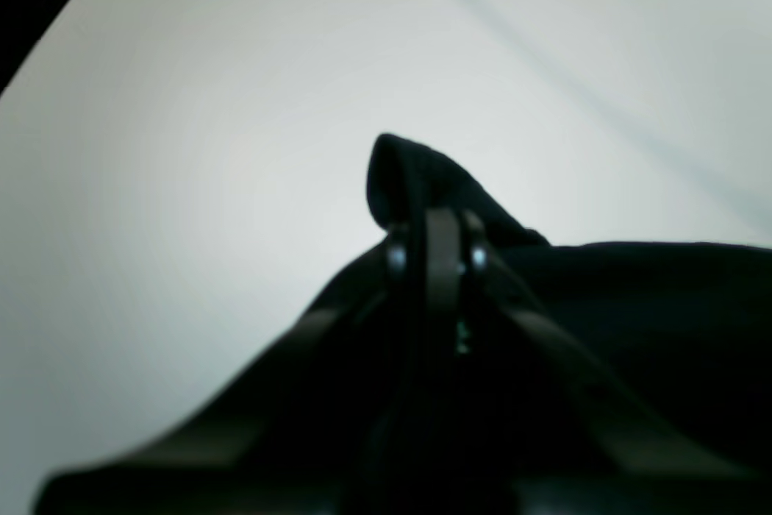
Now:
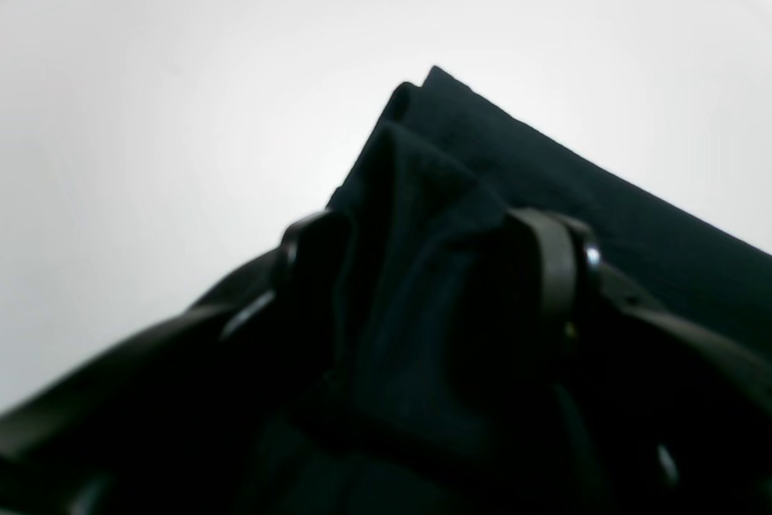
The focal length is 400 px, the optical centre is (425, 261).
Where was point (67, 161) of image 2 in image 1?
out of view
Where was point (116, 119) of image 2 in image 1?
out of view
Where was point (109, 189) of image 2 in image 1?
out of view
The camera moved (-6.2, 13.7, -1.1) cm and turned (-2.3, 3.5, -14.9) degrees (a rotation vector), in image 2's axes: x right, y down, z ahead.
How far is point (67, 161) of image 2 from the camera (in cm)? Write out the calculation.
Match in image 1: out of view, so can't triangulate
Depth ≈ 13.2 cm
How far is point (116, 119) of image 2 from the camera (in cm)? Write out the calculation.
Match in image 1: out of view, so can't triangulate
Depth ≈ 13.8 cm
